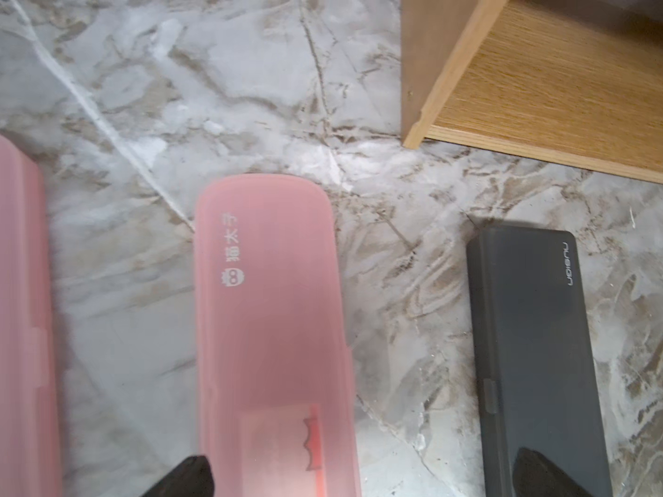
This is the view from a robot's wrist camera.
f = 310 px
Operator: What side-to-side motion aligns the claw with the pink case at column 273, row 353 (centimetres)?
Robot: left 4.5 cm
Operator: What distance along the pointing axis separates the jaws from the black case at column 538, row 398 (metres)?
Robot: 0.074 m
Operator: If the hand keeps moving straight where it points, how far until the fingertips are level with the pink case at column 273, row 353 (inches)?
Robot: 2.6 in
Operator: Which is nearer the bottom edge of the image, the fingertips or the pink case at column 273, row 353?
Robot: the fingertips
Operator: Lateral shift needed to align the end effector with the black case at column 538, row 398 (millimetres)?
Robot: right 101 mm
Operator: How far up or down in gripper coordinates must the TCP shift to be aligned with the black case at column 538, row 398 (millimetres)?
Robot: down 45 mm
